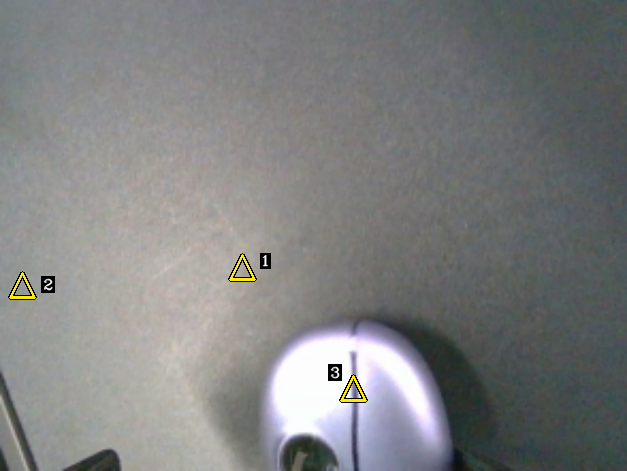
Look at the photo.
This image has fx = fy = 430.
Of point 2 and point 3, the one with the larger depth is point 2.
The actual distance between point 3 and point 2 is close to 133 mm.
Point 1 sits 135 mm from the camera.
